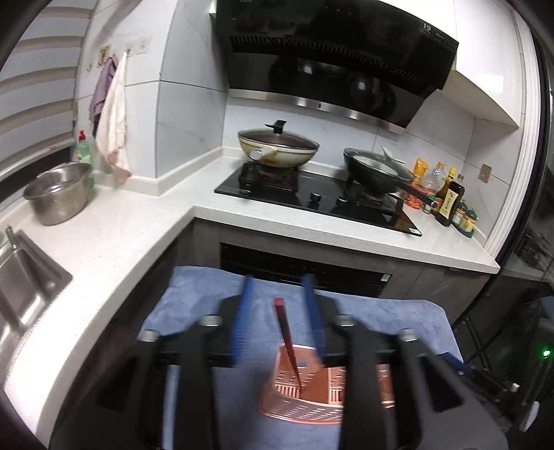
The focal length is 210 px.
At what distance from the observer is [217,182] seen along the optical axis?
761 millimetres

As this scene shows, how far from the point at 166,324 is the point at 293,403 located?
0.274 m

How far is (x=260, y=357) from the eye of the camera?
0.306 metres

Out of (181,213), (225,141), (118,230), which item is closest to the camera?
(118,230)

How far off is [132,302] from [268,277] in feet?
1.500

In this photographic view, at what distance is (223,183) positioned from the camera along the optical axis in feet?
2.412

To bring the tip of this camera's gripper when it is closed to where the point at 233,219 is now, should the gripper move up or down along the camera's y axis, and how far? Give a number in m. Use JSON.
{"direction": "up", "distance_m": 0.047}

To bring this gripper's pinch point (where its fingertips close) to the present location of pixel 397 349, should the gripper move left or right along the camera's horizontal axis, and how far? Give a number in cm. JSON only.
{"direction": "right", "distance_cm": 4.5}

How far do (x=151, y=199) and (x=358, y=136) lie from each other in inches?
38.31

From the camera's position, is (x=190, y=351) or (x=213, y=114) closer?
(x=190, y=351)

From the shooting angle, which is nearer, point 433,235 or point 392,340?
point 392,340

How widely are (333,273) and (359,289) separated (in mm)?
135

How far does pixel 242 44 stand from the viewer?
0.627m

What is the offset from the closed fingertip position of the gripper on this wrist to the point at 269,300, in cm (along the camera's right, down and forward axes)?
(-1.7, 12.1, 28.3)

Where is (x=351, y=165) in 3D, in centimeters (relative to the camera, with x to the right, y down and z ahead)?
(28.8, -22.9, 77.6)

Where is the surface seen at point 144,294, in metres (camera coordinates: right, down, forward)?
(-0.297, 0.155, 0.389)

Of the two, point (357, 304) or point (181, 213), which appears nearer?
point (357, 304)

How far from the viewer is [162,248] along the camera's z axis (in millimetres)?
446

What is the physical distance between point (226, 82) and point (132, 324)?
1.072 m

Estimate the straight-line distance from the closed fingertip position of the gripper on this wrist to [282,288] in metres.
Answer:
0.333

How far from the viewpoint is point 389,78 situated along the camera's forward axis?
0.644 metres

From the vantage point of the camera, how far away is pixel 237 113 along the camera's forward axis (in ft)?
3.257

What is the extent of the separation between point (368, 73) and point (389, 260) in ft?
2.472

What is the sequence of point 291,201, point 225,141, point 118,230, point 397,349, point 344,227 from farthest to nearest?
1. point 225,141
2. point 291,201
3. point 344,227
4. point 118,230
5. point 397,349

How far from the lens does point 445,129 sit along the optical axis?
0.851 m

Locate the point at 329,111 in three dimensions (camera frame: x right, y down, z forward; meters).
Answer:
(0.248, -0.534, 0.891)

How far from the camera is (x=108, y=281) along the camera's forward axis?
29.0 centimetres
